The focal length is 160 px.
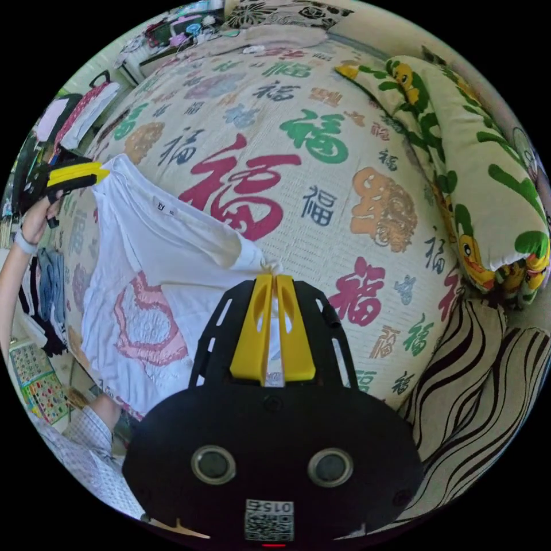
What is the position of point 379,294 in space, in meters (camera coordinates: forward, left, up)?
(0.272, -0.202, -0.025)

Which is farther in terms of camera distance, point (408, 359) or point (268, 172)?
point (408, 359)

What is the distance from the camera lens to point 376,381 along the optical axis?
0.972 feet

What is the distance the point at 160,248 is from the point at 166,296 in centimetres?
8.5

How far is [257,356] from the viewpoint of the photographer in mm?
66

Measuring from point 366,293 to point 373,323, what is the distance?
0.218ft

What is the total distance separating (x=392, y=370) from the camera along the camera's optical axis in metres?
0.296

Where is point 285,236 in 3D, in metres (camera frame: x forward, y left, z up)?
(0.255, -0.019, 0.072)

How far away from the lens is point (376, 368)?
291 millimetres

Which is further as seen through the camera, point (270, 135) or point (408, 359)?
point (408, 359)

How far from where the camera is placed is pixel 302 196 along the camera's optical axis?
0.249 m

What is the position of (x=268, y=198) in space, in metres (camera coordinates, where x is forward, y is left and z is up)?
(0.248, 0.008, 0.136)

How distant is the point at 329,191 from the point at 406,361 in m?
0.436

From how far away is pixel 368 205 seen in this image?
0.254 m

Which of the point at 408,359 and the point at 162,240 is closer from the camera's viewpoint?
the point at 162,240

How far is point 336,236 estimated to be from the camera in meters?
0.258

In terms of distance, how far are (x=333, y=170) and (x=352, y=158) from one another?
6.1 centimetres

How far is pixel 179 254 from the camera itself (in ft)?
0.804

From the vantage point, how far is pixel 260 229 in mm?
253

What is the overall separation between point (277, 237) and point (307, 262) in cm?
6.3

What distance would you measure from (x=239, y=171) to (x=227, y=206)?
67 millimetres
